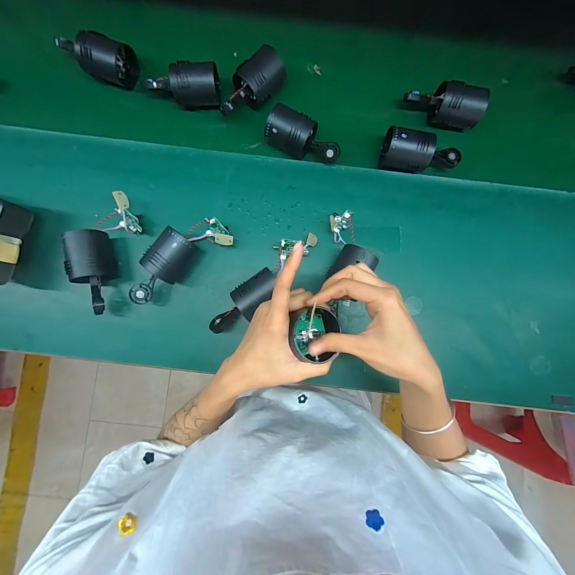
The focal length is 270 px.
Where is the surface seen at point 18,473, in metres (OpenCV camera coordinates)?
(-1.099, 0.761, 1.117)

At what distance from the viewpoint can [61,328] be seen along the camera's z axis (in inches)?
16.21

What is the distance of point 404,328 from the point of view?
24.3 centimetres

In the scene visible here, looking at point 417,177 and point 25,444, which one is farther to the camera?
point 25,444

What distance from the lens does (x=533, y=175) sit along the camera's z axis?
75.4 centimetres

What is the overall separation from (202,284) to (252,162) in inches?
8.24

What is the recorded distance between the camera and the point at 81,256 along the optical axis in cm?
37.3

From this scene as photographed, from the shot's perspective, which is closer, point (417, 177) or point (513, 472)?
point (417, 177)

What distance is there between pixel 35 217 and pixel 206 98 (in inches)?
12.18

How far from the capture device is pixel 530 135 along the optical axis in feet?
2.467

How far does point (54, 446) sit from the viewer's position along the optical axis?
1106 mm

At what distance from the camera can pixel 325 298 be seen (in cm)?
26.0

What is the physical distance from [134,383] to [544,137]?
5.211 ft

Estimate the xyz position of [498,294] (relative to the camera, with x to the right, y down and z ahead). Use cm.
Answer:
(33.1, 1.1, 42.8)

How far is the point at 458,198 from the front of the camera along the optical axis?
0.435 meters

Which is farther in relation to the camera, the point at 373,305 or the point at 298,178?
the point at 298,178

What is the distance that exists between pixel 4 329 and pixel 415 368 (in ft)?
1.864

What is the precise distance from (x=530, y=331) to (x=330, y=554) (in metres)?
0.438

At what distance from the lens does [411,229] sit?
1.411 ft

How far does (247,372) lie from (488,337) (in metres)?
0.384

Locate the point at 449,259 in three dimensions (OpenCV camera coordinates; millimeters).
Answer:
(254, -43, 427)

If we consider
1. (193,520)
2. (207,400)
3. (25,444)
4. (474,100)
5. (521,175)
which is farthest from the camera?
(25,444)

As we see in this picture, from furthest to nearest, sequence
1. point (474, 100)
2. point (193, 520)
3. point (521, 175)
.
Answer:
point (521, 175)
point (474, 100)
point (193, 520)
